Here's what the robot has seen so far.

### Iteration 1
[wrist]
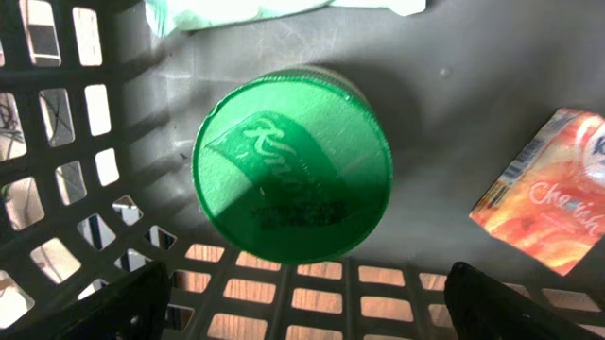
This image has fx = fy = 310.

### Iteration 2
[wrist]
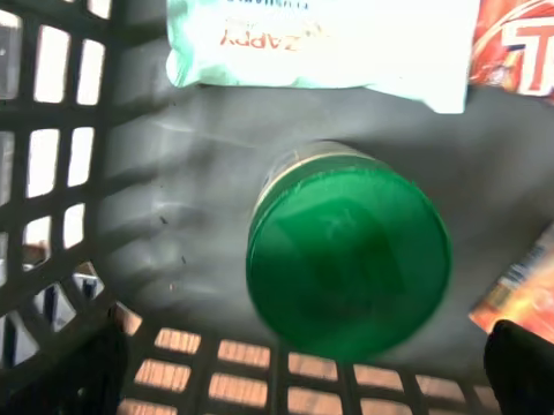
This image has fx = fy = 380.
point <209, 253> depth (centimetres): 20.4
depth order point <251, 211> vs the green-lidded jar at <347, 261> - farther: point <251, 211>
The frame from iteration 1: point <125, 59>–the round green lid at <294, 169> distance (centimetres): 13.4
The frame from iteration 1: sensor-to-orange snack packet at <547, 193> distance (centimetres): 15.1
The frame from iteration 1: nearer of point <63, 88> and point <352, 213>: point <352, 213>
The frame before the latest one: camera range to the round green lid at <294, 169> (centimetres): 9.4
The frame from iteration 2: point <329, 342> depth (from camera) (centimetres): 11.8
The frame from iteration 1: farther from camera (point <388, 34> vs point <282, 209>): point <388, 34>
